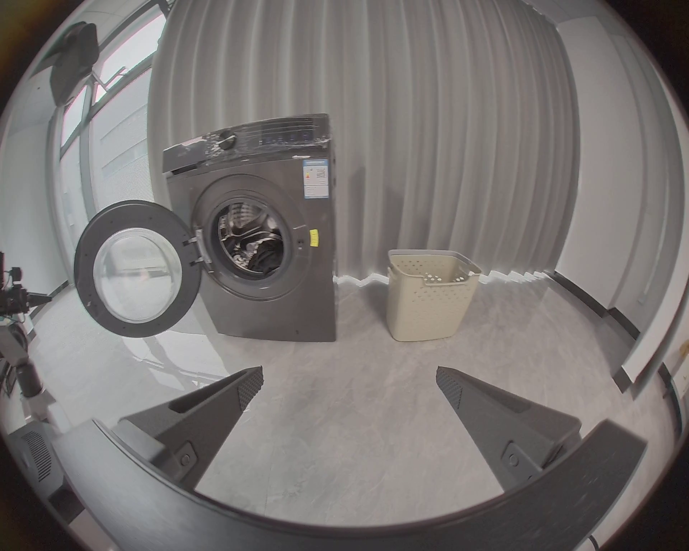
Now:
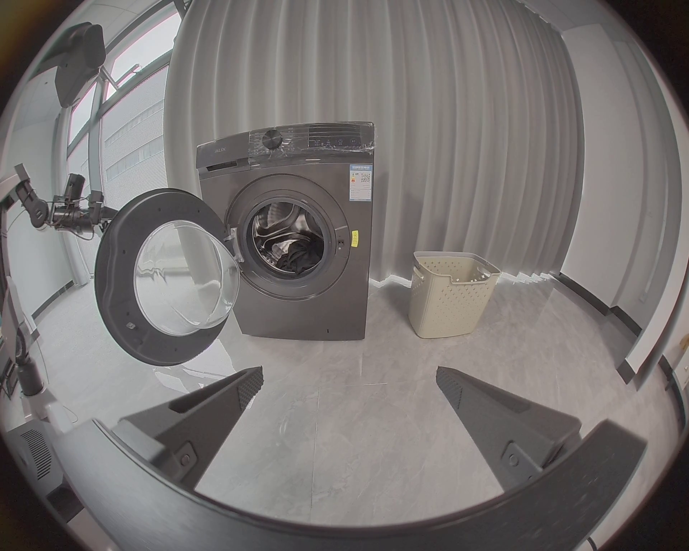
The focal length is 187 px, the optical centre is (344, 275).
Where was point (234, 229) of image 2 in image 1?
[199, 231]
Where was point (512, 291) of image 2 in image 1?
[502, 290]
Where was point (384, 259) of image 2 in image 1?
[365, 257]
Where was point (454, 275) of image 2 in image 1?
[435, 274]
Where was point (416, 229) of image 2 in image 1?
[398, 225]
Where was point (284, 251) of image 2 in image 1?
[254, 250]
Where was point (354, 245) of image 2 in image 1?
[314, 245]
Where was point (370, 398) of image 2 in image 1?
[334, 403]
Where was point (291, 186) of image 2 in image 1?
[248, 186]
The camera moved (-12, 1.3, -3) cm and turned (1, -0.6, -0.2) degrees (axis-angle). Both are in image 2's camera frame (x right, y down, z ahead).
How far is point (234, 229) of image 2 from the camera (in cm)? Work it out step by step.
Match in image 1: (199, 231)
Lens distortion: too large to triangulate
Estimated depth ≈ 58.9 cm
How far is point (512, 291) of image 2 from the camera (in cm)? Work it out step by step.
Match in image 1: (502, 290)
Lens distortion: too large to triangulate
Estimated depth ≈ 115.6 cm
